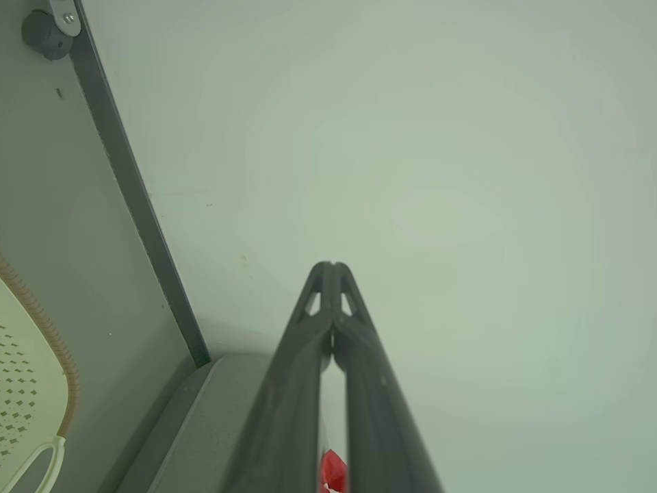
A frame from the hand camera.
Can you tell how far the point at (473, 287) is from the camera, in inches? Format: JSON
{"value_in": 26.7}

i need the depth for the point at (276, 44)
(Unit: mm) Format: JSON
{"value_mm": 532}

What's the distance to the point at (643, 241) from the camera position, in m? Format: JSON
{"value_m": 0.577}

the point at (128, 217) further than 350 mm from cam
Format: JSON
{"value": true}

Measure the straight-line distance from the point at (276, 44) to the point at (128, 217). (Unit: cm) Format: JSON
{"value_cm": 45.1}

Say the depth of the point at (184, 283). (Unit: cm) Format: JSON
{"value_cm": 76.9}

